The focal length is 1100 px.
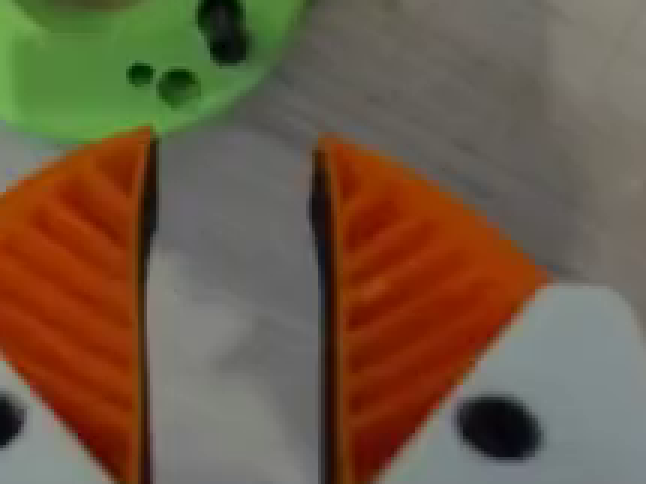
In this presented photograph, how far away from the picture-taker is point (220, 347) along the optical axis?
0.293m

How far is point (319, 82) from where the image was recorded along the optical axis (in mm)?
252

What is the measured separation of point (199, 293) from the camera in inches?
11.10

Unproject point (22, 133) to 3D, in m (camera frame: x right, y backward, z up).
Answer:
(-0.070, -0.251, 0.025)

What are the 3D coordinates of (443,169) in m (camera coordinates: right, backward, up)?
(0.029, -0.269, 0.018)

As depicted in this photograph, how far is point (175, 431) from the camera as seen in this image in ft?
1.008

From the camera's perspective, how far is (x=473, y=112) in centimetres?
26.1

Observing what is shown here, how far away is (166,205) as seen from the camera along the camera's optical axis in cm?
26.6

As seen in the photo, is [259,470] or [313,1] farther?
[259,470]

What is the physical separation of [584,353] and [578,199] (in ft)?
0.448

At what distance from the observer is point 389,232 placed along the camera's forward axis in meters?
0.178

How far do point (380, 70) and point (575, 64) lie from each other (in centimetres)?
4.5

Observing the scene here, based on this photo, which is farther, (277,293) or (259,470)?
(259,470)

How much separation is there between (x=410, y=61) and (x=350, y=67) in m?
0.014

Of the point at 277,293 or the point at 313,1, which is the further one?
the point at 277,293

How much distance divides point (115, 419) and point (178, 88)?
106mm

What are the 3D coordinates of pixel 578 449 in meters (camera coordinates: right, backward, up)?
(0.029, -0.134, -0.024)

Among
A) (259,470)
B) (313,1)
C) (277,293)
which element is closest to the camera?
(313,1)

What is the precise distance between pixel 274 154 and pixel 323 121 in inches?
0.55

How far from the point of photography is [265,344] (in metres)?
0.293

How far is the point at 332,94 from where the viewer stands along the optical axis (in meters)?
0.254

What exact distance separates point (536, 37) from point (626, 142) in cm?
3.7

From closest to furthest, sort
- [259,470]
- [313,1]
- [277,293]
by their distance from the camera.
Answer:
[313,1], [277,293], [259,470]
